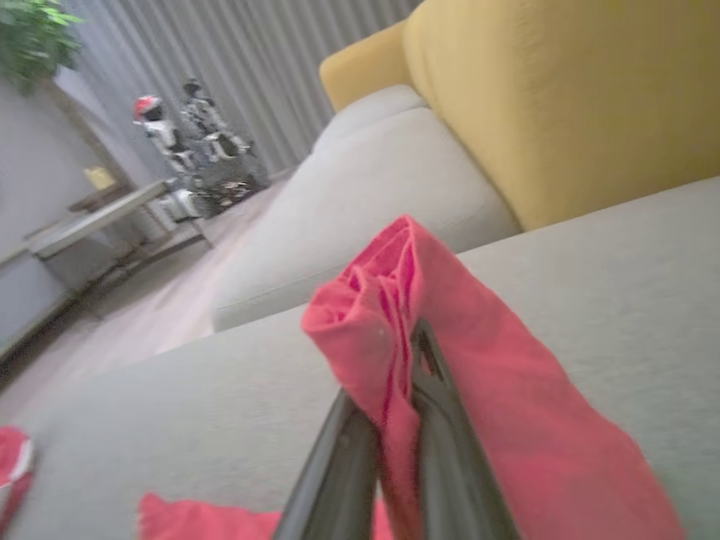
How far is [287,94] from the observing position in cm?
350.0

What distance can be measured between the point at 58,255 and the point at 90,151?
1.36 meters

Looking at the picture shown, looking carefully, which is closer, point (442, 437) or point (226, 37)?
point (442, 437)

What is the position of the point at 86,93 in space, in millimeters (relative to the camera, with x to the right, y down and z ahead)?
(-2360, -1525, 3463)

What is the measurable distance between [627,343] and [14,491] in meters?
0.54

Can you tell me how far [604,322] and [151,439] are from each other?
38.6 centimetres

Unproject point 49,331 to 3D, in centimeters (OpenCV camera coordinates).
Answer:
(-193.8, 39.0, 241.0)

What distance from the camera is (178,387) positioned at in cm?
39.9

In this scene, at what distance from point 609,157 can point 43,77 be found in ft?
12.67

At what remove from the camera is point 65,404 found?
51.3 centimetres

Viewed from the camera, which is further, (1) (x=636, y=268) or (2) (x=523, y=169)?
(2) (x=523, y=169)

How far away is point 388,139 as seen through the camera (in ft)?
3.50

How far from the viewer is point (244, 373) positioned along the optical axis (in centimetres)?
36.2

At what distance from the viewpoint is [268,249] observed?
0.72 metres

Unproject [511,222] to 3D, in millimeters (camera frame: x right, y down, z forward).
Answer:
(243, -76, 580)

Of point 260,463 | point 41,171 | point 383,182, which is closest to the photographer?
point 260,463

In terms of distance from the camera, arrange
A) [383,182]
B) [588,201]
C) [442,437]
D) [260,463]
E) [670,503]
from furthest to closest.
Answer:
[383,182], [588,201], [260,463], [670,503], [442,437]

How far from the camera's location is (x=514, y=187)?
55.1 cm

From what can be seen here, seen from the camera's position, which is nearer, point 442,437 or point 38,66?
point 442,437

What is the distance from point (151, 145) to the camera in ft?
12.39

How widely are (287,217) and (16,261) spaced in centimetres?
219.6

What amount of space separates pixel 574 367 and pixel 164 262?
283.2cm

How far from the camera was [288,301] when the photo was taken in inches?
24.44
